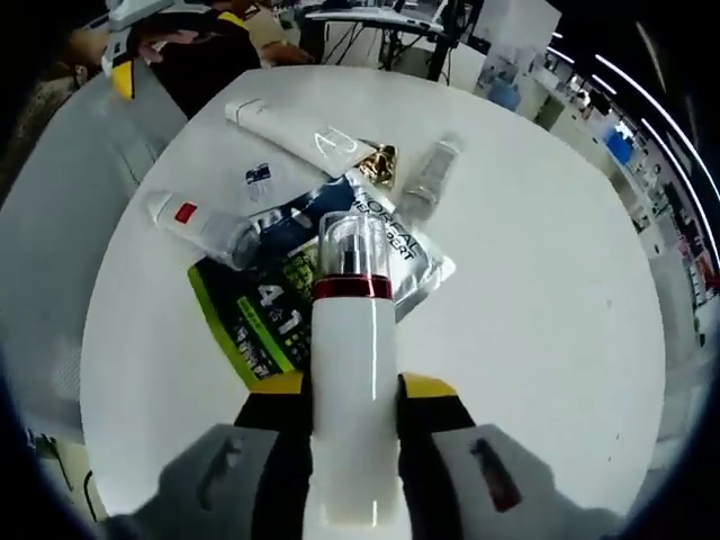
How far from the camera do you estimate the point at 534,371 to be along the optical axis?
136 mm

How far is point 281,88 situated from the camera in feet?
0.908

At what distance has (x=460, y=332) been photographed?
0.477 ft

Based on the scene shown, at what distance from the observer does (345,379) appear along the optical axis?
0.288ft

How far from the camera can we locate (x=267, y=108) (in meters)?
0.193

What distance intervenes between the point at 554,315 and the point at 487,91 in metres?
3.733

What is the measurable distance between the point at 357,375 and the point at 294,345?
5.2cm

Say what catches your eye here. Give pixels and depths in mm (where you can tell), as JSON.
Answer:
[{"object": "white bottle", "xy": [351, 336], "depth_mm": 95}, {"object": "green packet", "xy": [253, 315], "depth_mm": 130}, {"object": "small sachet", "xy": [257, 177], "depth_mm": 181}, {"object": "silver sachet", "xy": [393, 242], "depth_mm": 167}, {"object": "gold cap", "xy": [383, 164], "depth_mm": 202}, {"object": "clear bottle", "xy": [428, 174]}]

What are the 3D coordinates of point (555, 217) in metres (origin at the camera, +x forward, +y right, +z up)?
(0.221, 0.255, 0.067)

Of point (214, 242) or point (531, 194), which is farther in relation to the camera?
point (531, 194)

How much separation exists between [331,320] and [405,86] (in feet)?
1.401

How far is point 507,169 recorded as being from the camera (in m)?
0.244

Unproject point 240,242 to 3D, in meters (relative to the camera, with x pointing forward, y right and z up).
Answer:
(0.124, -0.068, 0.016)

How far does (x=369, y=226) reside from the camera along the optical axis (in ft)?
0.396

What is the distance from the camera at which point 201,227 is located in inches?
4.79

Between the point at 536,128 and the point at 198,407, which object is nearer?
the point at 198,407

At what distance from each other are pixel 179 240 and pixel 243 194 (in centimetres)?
6.7

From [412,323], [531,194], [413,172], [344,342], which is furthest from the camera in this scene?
[531,194]
